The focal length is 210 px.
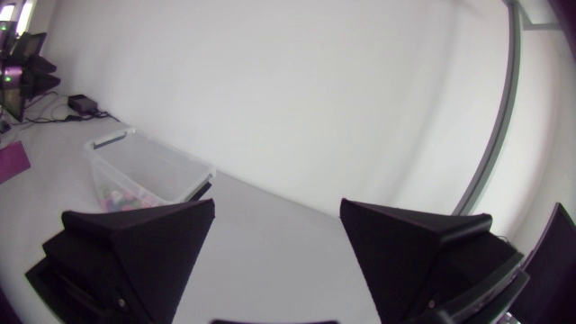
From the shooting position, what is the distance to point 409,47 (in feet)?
1.805

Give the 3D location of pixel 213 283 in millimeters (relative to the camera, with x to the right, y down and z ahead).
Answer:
(-138, 274, 347)

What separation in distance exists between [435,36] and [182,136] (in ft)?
3.569

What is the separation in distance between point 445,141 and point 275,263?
0.761 m

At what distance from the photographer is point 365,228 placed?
0.072 metres

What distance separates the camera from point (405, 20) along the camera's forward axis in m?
0.520

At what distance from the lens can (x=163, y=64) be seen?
697 mm

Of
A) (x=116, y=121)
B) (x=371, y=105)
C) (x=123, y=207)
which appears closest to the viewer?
(x=123, y=207)

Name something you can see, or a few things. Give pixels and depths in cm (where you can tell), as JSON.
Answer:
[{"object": "container", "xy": [148, 170]}, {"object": "bricks", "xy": [121, 197], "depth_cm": 36.4}]

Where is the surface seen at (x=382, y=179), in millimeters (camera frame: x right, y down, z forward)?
(392, 106, 705)

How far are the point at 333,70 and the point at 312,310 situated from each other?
0.688m

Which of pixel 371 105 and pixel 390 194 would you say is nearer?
pixel 371 105

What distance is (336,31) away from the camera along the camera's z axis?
582 millimetres

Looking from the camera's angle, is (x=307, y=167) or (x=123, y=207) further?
(x=307, y=167)

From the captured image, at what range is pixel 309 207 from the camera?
77.1cm

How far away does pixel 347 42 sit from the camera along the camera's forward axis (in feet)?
1.927

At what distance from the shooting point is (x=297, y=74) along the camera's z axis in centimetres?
64.5

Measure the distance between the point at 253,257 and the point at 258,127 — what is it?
43.6cm
